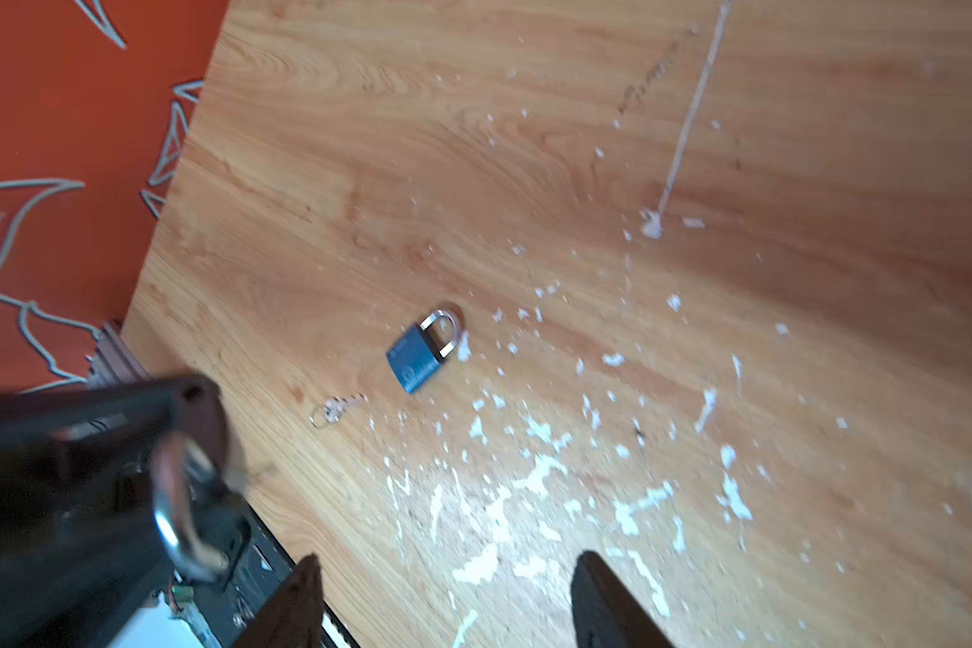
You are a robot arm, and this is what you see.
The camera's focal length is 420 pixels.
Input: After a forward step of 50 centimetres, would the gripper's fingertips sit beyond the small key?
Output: yes
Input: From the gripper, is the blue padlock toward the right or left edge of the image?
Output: left
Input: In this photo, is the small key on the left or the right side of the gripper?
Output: left
